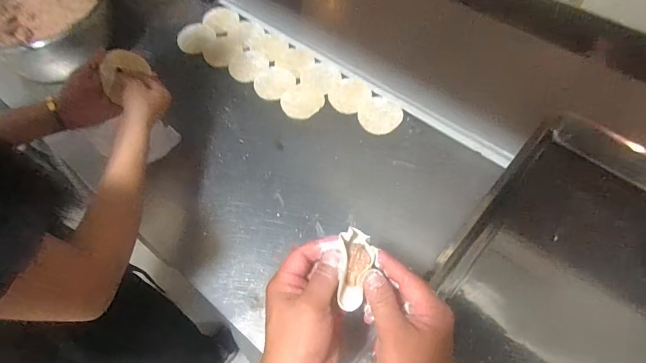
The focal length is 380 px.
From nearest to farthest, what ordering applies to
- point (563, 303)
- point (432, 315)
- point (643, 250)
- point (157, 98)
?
point (432, 315) → point (157, 98) → point (643, 250) → point (563, 303)

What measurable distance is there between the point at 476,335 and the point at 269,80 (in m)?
0.568

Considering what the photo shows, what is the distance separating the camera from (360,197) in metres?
0.641

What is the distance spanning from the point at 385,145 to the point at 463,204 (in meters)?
0.166

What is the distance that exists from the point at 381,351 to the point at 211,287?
311 millimetres

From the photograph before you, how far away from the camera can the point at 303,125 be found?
70.6cm

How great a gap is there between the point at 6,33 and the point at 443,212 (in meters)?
0.846

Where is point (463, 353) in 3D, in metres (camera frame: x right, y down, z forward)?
(0.189, 0.233, 0.519)

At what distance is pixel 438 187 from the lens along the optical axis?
0.644 m

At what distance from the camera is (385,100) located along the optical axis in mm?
734

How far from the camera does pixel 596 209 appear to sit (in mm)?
696

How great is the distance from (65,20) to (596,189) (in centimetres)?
101.9

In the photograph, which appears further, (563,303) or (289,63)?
(563,303)

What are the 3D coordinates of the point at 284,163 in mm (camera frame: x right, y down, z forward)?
(-68, -31, 667)

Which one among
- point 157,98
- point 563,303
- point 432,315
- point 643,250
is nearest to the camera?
point 432,315

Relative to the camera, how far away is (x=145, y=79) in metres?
0.564

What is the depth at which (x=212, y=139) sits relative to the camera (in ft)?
2.298

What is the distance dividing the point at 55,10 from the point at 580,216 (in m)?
1.054

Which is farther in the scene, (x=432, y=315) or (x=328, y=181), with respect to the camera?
(x=328, y=181)

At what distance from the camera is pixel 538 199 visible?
0.760 metres

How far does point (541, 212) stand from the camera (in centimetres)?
75.5

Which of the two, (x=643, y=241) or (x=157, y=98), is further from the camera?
(x=643, y=241)

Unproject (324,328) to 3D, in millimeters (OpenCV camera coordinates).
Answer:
(1, 130, 334)
